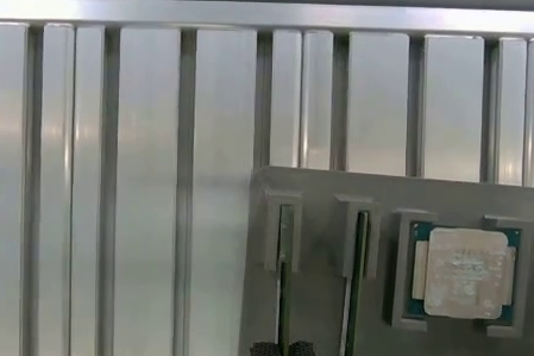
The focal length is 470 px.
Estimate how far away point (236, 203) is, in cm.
24.3
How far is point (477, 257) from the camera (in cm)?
22.3
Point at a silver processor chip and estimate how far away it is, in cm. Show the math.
Location: (469, 278)
Opposite edges: (464, 318), (472, 228)
Apparent span = √((472 − 464)² + (318 − 228)²) = 90 px
Physical span ≈ 4.4 cm
Depth = focal length × physical span / apparent span = 470 × 4.4 / 90 = 23.0 cm
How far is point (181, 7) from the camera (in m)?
0.243
